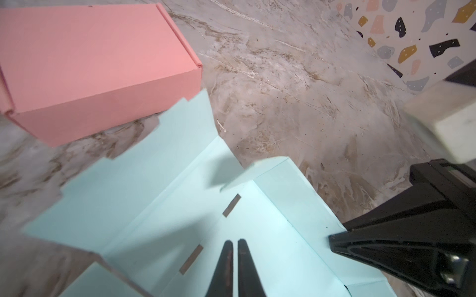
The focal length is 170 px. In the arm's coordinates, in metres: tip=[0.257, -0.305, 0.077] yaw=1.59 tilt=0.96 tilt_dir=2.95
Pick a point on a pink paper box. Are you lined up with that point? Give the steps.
Pink paper box: pixel (98, 66)
Spot straight below the gripper: (219, 251)
Error right in the image: about -0.112 m
Error up in the image: about 0.134 m
Image right, in the arm's axes = (cos(yaw), sin(yaw)) = (cos(1.59), sin(1.59)) = (-0.019, 1.000)
Image up, in the arm's axes = (-sin(yaw), cos(yaw)) = (-1.000, -0.019)
Move = error right * image right + error up * image up = -0.112 * (-0.019, 1.000) + 0.134 * (-1.000, -0.019) = (-0.132, -0.115) m
Goal = tip + move = (0.257, -0.305) + (-0.132, -0.115) = (0.125, -0.420) m
Length of the move = sqrt((-0.132)^2 + (-0.115)^2) = 0.175 m
Lined up (within 0.02 m)? 0.175 >= 0.02, so no
